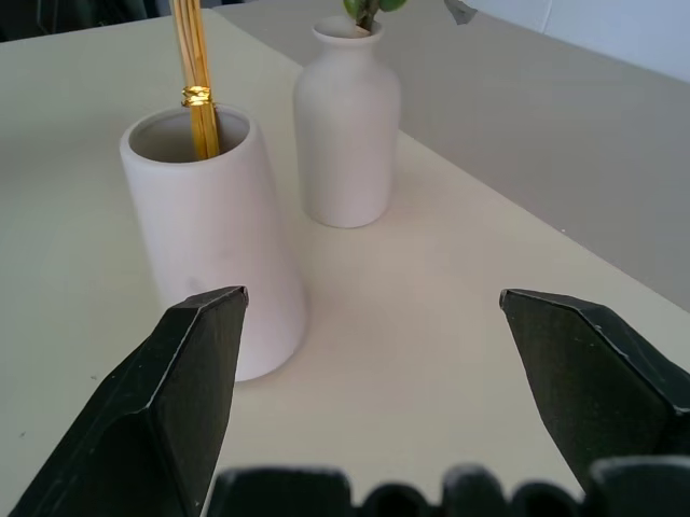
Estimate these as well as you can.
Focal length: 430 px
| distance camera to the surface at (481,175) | 42.9 cm |
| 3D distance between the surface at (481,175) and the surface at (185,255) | 33.1 cm |
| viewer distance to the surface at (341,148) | 29.7 cm |
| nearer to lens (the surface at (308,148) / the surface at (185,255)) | the surface at (185,255) |
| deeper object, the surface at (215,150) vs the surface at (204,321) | the surface at (215,150) |
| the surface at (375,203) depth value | 34.6 cm |
